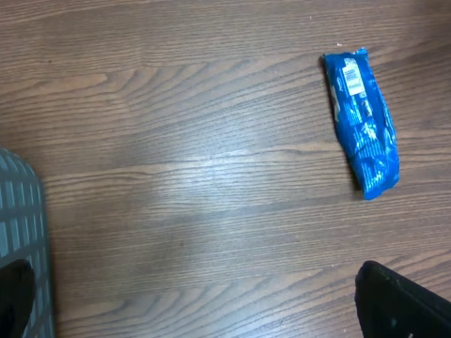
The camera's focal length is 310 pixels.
What is the depth gap between the gripper fingertips and the white barcode label, along the approach direction only? Roughly is fine.

About 13 inches.

What is the depth gap between the gripper fingertips and the blue bar wrapper, along the approach direction only? Roughly is fine.

About 11 inches.

How far sideways must you move the gripper to be aligned with the white barcode label? Roughly is fine.

Right: 8 inches.

Lateral shift needed to align the end effector with the blue bar wrapper? Roughly is fine.

Right: 9 inches.

